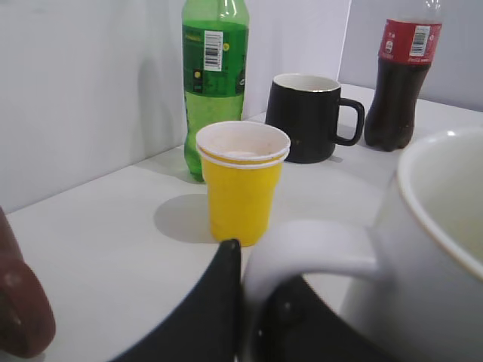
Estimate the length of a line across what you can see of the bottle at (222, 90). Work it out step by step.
Real size ≈ 5.5 cm
Opposite edges: (185, 90), (244, 90)
Size in pixels = 244 - 185 = 59 px
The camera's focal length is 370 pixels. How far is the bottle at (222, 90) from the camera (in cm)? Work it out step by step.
Depth = focal length · real size / size in pixels = 370 · 5.5 / 59 = 34.5 cm
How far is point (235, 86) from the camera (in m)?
0.340
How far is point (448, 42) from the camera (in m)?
0.679
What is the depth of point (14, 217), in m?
0.314
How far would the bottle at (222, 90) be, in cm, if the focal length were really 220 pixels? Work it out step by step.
Depth = focal length · real size / size in pixels = 220 · 5.5 / 59 = 20.5 cm
